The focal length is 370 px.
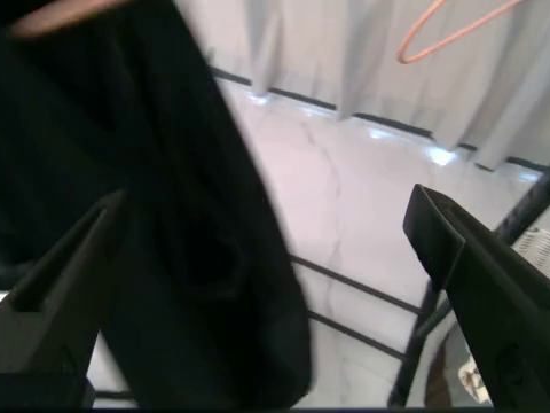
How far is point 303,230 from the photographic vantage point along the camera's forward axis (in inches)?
49.48

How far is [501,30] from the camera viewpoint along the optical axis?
111.1 cm

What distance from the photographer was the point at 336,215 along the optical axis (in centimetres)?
129.0

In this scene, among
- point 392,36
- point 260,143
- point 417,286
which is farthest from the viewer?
point 260,143

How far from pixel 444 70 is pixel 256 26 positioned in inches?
28.05

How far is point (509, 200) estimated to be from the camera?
1.312 meters

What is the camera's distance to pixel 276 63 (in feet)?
5.187

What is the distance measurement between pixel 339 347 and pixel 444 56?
995 millimetres

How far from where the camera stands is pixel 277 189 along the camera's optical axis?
1.351 meters

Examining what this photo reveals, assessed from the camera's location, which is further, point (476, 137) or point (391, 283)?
point (476, 137)

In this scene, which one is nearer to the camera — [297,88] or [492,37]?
[492,37]

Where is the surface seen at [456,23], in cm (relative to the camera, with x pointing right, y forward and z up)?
(55.8, 119.2, 56.6)

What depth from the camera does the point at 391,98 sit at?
1.472 m

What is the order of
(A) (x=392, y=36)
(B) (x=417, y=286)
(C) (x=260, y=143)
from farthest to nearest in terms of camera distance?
(C) (x=260, y=143) → (A) (x=392, y=36) → (B) (x=417, y=286)

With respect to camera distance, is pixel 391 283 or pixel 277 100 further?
pixel 277 100

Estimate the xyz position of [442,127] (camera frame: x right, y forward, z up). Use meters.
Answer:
(0.602, 1.394, 0.284)

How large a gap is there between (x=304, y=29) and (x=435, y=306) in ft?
3.530

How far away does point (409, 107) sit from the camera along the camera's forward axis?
145.9 centimetres

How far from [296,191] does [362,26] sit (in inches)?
24.01

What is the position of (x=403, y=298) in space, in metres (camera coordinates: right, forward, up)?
(0.371, 1.113, -0.268)

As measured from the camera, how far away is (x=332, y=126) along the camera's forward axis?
1.550 m

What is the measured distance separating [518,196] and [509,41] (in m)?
0.507

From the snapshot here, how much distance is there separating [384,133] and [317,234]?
0.549 m
